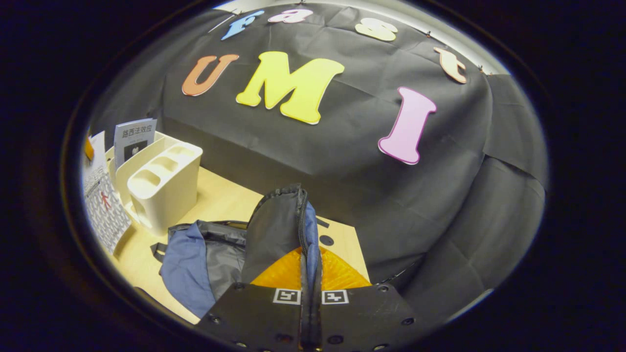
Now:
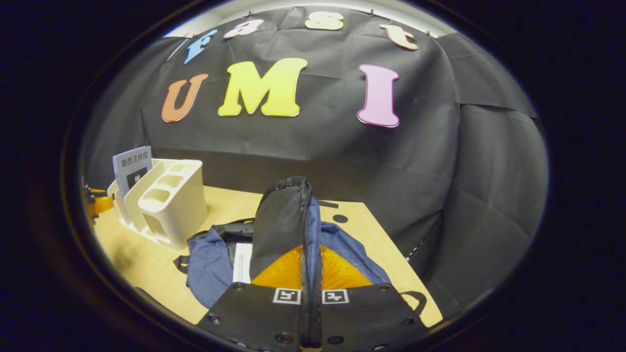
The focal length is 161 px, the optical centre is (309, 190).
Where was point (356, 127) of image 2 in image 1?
[373, 154]
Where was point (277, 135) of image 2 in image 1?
[288, 139]
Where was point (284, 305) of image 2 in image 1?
on the gripper
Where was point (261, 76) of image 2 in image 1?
[291, 71]
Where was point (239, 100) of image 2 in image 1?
[260, 92]
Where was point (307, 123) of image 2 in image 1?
[324, 135]
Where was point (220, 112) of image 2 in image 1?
[238, 99]
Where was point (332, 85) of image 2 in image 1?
[363, 101]
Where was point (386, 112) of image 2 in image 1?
[409, 147]
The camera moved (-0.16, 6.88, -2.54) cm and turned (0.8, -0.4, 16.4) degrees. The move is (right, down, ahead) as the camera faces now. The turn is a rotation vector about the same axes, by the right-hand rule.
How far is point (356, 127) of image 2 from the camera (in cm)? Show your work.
In image 1: (373, 154)
Lens distortion: too large to triangulate
Depth by eye ≈ 52.5 cm
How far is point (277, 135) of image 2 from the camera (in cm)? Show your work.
In image 1: (288, 139)
Lens distortion: too large to triangulate
Depth by eye ≈ 56.5 cm
